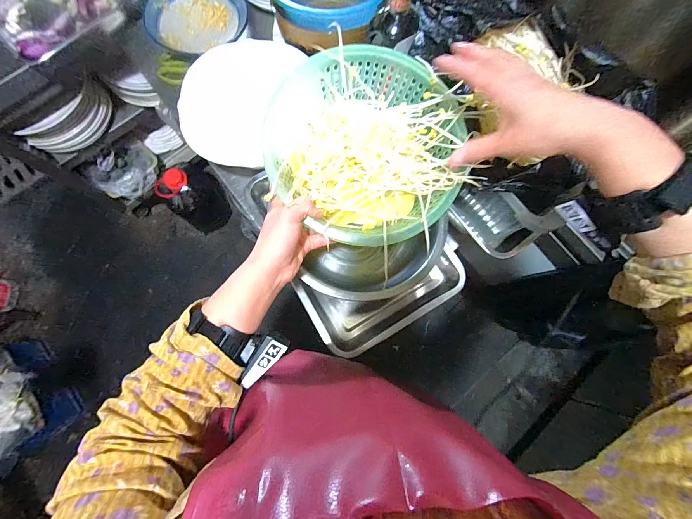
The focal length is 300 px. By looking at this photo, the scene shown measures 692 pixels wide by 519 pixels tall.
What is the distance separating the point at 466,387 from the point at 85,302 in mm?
1801

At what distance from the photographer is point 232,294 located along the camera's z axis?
0.324 meters

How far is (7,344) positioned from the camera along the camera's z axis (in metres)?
1.206

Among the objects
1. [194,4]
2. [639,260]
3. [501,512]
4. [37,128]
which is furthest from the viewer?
[37,128]

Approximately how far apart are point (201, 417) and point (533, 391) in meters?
1.457

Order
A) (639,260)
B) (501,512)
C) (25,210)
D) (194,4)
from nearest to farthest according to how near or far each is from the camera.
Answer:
(501,512)
(639,260)
(194,4)
(25,210)

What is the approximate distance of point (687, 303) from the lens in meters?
0.248

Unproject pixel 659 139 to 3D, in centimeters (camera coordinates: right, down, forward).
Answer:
(25.2, -9.6, 24.2)

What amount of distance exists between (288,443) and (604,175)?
33.5 cm

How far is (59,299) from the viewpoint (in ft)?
4.402

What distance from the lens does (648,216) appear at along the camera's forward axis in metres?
0.251

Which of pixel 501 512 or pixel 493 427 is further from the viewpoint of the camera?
pixel 493 427

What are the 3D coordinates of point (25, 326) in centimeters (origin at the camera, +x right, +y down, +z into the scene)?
(-135.2, 28.4, 127.0)

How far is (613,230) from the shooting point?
0.972 feet

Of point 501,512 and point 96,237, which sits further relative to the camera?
point 96,237

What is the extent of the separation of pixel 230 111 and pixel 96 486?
711mm

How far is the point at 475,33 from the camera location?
0.429m

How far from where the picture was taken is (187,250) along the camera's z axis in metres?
1.525

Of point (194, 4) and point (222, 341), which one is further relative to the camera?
point (194, 4)

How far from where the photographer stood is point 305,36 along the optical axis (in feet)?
2.228

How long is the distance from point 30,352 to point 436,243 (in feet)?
5.251

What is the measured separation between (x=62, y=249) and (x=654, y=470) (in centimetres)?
191.4

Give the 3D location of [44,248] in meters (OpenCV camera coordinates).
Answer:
(-1.368, -0.052, 1.366)
